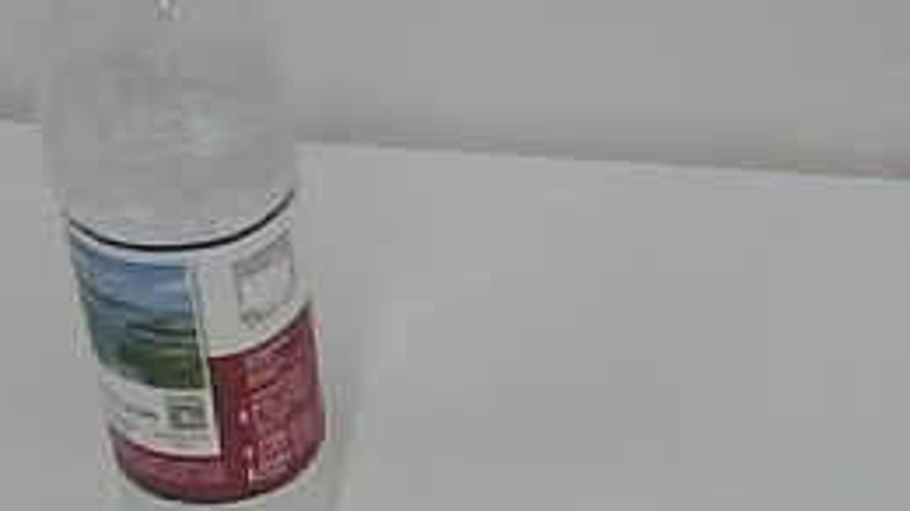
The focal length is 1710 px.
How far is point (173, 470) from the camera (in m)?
0.483
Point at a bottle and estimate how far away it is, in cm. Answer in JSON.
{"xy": [169, 138], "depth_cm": 42.2}
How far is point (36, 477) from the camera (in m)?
0.550
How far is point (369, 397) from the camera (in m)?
0.581
